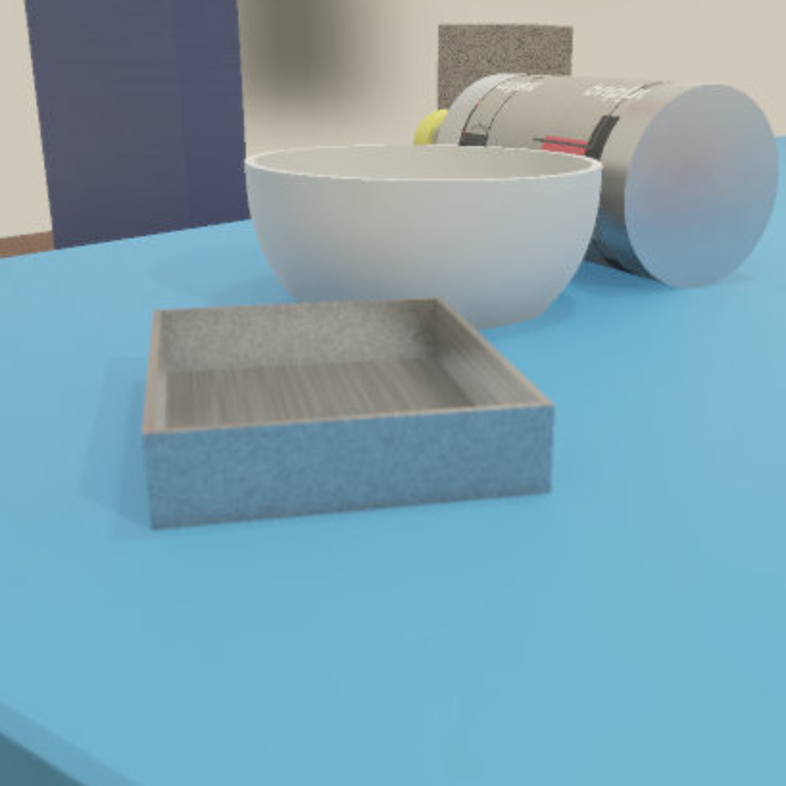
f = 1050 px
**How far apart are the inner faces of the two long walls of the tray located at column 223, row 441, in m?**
0.063 metres

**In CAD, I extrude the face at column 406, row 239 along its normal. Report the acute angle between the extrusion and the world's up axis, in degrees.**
82 deg

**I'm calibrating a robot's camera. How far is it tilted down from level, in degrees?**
18 deg

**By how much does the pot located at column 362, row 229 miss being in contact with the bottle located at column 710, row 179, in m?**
0.005 metres

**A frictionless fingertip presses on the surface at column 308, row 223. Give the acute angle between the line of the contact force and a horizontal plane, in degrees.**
7 deg

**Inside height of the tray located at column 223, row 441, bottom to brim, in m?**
0.015 metres

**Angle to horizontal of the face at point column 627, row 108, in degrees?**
40 deg

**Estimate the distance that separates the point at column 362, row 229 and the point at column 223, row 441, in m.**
0.113 metres

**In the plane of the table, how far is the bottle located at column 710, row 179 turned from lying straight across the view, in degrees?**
64 deg

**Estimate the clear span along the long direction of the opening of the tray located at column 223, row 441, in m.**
0.080 metres

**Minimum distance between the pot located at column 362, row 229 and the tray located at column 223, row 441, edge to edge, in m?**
0.018 metres

